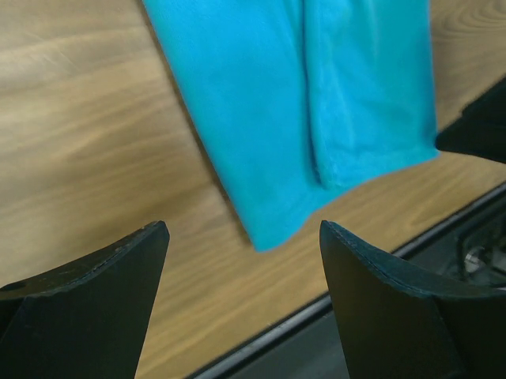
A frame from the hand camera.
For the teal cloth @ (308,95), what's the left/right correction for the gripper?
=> 42 millimetres right.
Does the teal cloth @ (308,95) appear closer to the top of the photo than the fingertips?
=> Yes.
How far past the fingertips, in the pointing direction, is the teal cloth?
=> 102 millimetres.
